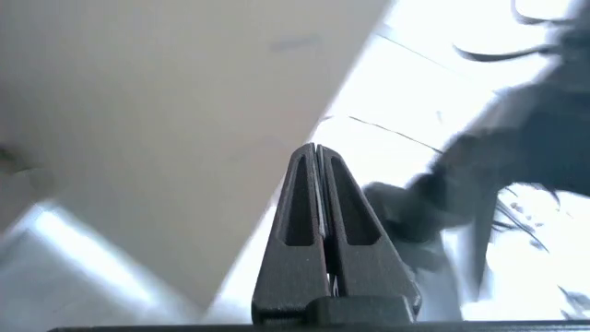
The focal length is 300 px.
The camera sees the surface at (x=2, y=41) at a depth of 35 cm.
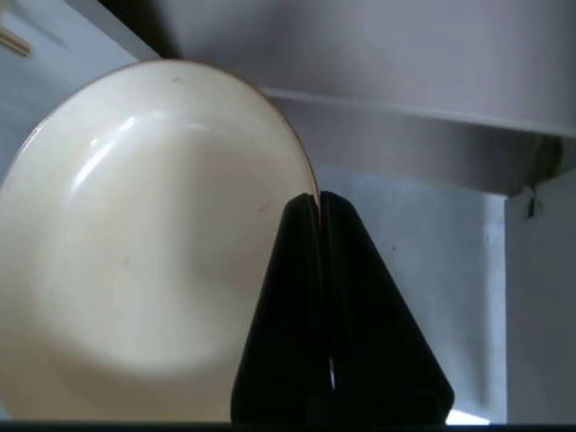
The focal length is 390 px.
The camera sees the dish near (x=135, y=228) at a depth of 18 cm.
